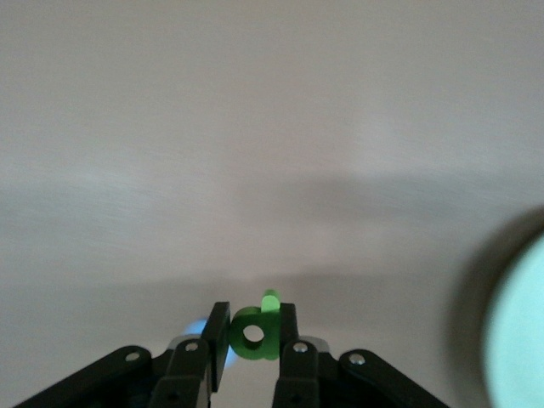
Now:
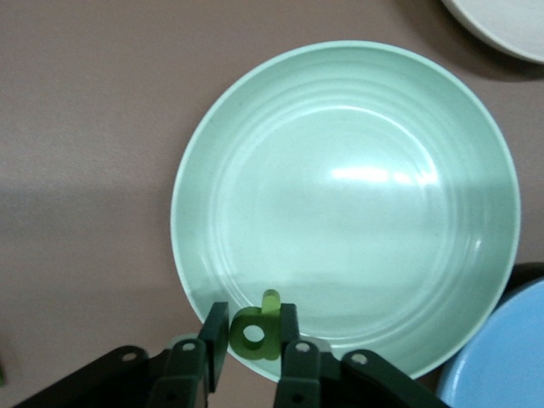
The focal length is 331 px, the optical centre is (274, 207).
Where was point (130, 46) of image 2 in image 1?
[451, 200]
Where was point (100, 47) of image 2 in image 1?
[426, 202]
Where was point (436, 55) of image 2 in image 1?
out of view
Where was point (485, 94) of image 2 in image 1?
out of view
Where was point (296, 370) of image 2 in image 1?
on the gripper
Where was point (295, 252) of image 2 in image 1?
out of view
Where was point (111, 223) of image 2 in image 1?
[431, 351]
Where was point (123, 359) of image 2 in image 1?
on the gripper
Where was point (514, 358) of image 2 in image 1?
out of view
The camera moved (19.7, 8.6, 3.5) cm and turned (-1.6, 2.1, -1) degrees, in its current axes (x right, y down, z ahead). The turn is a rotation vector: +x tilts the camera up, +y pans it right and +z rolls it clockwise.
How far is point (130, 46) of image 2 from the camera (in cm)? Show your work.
In image 1: (451, 200)
Lens distortion: small
With the camera's turn undone = (451, 200) rotated by (1.6, -2.1, 1) degrees = (436, 194)
Disparity in x = 436 - 130 = 306 px
Pixels from centre = 436 - 274 = 162 px
Depth = (focal length * move right - pixels from centre * move ahead) / disparity = (331 * 19.7 - 162 * 3.5) / 306 = (6520.7 - 567) / 306 = 5953.7 / 306 = 19.5 cm
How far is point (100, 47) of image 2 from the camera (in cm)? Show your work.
In image 1: (426, 202)
Lens distortion: small
With the camera's turn undone = (426, 202) rotated by (1.6, -2.1, 1) degrees = (412, 195)
Disparity in x = 412 - 100 = 312 px
Pixels from centre = 412 - 274 = 138 px
Depth = (focal length * move right - pixels from centre * move ahead) / disparity = (331 * 19.7 - 138 * 3.5) / 312 = (6520.7 - 483) / 312 = 6037.7 / 312 = 19.4 cm
